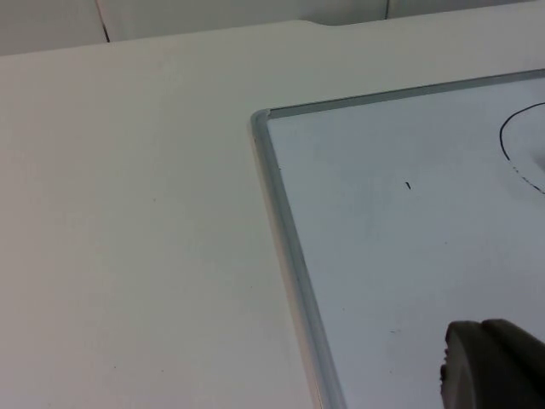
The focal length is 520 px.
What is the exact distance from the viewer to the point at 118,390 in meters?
0.389

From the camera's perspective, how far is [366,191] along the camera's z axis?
1.695ft

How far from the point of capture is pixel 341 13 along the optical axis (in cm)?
75.9

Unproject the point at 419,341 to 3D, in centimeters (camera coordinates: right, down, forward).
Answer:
(11.2, 10.0, 41.0)

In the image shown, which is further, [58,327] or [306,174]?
[306,174]

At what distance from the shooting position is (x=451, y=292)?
1.440 feet

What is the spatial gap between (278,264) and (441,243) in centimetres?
14.8

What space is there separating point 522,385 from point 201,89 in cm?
59.1

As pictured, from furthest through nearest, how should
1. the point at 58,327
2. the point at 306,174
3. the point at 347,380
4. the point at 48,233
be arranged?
the point at 306,174 → the point at 48,233 → the point at 58,327 → the point at 347,380

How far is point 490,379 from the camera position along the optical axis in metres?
0.091

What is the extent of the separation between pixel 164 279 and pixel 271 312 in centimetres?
9.8

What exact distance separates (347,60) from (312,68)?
1.98 inches

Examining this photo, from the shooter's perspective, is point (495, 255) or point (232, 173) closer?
point (495, 255)

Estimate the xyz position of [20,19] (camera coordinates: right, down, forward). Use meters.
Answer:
(-0.327, -0.250, 0.676)

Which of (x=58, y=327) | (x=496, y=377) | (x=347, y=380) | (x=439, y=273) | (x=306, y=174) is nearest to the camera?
(x=496, y=377)

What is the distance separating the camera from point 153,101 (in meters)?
0.620

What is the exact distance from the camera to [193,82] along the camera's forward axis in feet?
2.116

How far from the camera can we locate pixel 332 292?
17.35 inches

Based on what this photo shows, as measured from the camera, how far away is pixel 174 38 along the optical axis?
711 millimetres

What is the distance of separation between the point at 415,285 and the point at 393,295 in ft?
0.072

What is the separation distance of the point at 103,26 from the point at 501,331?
71.2 centimetres

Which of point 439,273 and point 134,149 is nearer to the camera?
point 439,273

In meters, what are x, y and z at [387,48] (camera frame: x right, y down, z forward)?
(0.146, -0.217, 0.689)
